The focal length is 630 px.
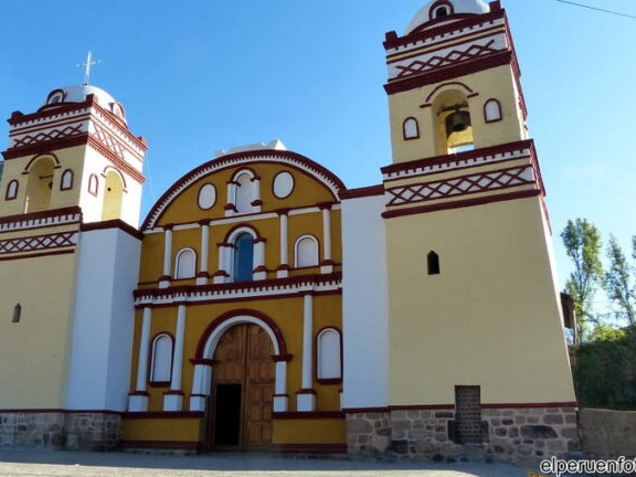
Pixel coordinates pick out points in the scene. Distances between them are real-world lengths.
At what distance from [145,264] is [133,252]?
0.46 meters

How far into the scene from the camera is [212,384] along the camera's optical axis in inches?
589

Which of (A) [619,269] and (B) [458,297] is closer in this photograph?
(B) [458,297]

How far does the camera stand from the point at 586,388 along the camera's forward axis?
25.3 meters

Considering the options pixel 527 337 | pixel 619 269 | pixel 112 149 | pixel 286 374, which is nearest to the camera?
pixel 527 337

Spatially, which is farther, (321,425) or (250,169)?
(250,169)

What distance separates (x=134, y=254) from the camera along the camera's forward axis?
1642 cm

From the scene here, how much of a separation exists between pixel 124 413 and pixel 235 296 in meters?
3.86

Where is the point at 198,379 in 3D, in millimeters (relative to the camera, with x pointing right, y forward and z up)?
(-2819, 14738, -3313)

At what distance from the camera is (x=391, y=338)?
12594 mm

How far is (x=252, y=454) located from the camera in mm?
13859

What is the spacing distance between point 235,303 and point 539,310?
695cm

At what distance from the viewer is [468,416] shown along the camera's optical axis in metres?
11.7

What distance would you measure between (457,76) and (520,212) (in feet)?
12.2

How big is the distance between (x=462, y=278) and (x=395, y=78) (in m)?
5.18

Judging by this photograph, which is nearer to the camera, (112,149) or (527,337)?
(527,337)

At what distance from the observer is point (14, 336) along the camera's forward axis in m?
15.5

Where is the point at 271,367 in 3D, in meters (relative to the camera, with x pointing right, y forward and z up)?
(-1.10, 14.71, -3.00)

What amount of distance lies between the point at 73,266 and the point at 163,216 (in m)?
2.67

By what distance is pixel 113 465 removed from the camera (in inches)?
395

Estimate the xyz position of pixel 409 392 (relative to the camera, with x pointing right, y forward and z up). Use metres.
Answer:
(1.73, 12.13, -2.93)

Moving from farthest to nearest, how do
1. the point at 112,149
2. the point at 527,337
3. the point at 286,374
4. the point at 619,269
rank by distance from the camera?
the point at 619,269, the point at 112,149, the point at 286,374, the point at 527,337

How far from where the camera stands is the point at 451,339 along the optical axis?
1220 centimetres
